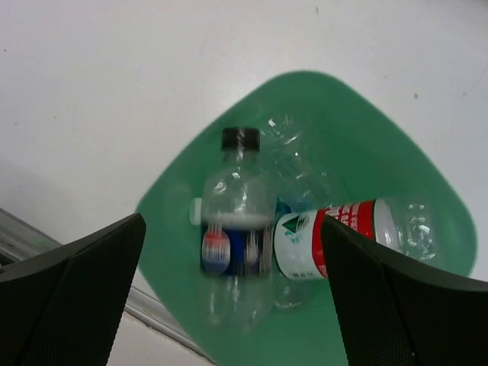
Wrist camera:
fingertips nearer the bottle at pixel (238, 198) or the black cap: The bottle.
